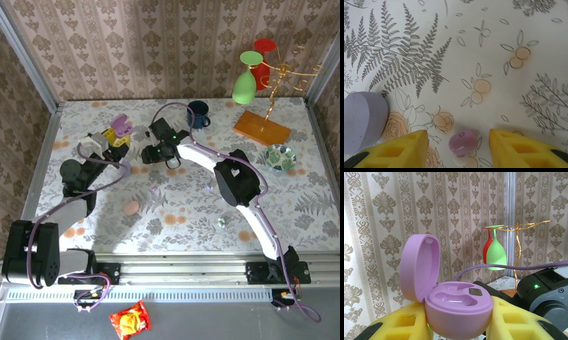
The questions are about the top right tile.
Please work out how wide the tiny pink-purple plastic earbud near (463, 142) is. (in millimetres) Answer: 20
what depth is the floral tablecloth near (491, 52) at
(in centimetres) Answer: 10.4
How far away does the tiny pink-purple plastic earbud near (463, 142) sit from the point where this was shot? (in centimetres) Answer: 9.5
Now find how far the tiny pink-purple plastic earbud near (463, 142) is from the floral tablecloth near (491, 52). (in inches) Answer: 2.7
